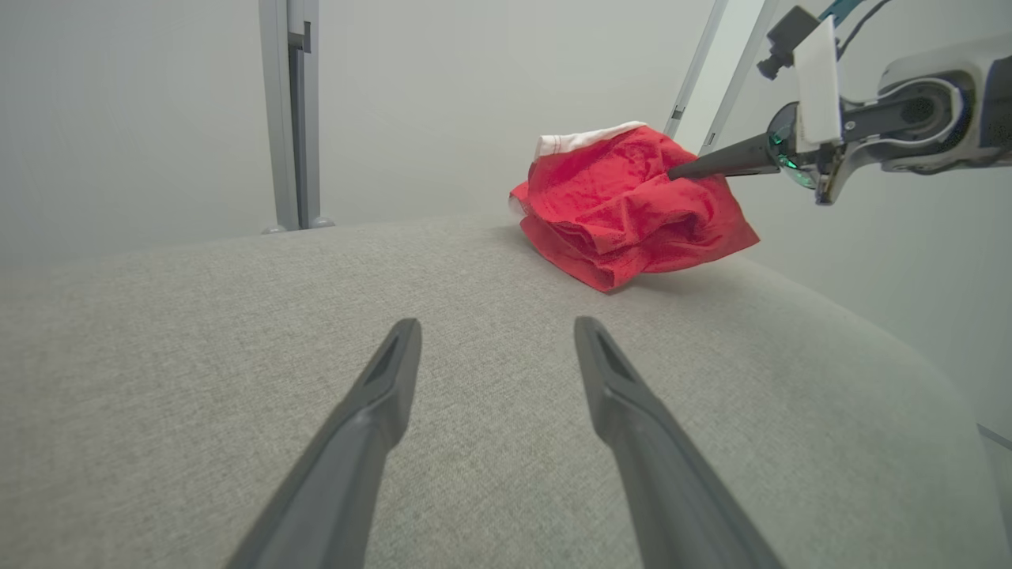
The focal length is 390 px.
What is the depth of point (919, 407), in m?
0.271
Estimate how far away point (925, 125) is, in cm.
22.0
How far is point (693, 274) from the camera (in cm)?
37.1
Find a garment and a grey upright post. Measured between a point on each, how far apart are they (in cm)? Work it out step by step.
Garment: at (624, 209), depth ≈ 30.5 cm
Grey upright post: at (282, 111), depth ≈ 49.3 cm
Gap in the image plane ≈ 40.7 cm
Depth gap = 49.3 − 30.5 = 18.8 cm
Distance = √(gap in the image plane² + depth gap²) = √(40.7² + 18.8²) = 44.8 cm
